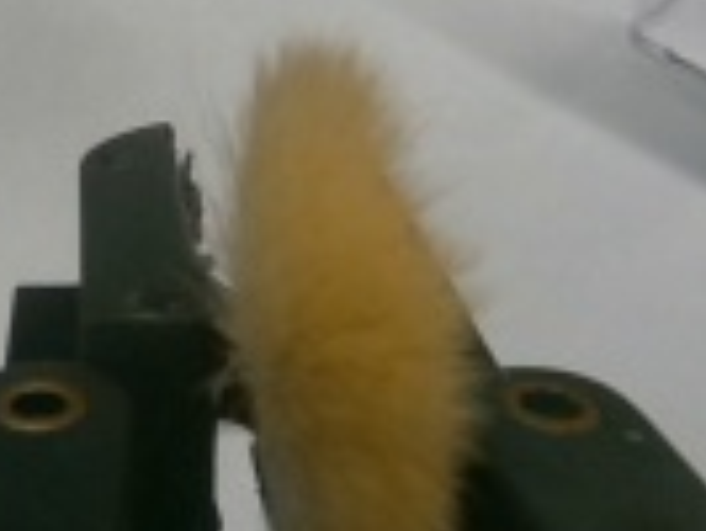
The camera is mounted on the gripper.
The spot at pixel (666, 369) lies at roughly 24.5 cm from the camera.
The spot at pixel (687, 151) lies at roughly 27.4 cm from the camera.
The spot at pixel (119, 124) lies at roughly 29.9 cm from the camera.
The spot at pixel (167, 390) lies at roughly 8.7 cm from the camera.
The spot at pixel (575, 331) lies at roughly 25.2 cm from the camera.
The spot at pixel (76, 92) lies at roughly 30.6 cm from the camera.
